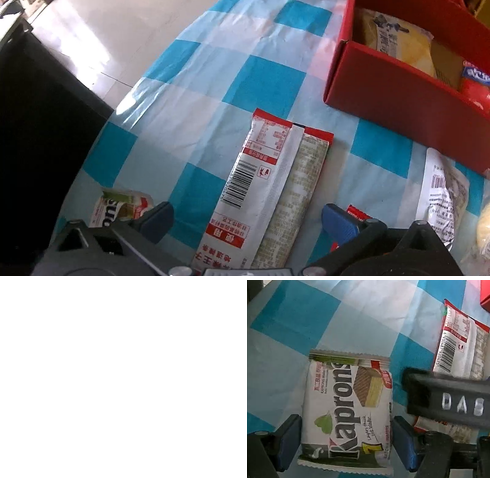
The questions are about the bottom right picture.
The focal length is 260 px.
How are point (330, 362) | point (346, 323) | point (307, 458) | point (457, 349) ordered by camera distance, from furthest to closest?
1. point (457, 349)
2. point (346, 323)
3. point (330, 362)
4. point (307, 458)

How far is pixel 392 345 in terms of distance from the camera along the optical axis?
0.21 metres

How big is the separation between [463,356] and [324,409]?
0.15m

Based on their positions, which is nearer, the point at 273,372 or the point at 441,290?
the point at 273,372

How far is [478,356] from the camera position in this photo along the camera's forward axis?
0.781 feet

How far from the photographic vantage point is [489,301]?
0.25 meters

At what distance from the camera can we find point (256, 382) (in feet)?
0.56

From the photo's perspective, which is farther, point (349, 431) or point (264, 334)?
point (264, 334)

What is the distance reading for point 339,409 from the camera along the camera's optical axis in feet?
0.50

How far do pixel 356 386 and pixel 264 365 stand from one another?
0.228 feet

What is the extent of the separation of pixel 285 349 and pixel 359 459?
0.315ft

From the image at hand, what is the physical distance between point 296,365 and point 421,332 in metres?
0.11

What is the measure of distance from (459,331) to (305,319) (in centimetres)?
14.3

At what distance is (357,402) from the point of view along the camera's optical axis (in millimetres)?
156

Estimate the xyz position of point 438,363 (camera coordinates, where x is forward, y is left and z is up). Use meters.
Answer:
(0.215, -0.060, 0.013)

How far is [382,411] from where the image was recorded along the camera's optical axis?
0.510 feet

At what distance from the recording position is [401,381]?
8.04 inches

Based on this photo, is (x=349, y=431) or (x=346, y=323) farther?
(x=346, y=323)

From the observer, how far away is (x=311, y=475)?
0.17 m

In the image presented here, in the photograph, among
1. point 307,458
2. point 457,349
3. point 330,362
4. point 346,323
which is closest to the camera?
point 307,458

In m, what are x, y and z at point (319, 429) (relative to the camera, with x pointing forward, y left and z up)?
(0.145, 0.028, -0.029)

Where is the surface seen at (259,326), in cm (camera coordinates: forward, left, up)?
(17.8, 8.2, 3.9)

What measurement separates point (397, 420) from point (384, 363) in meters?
0.04
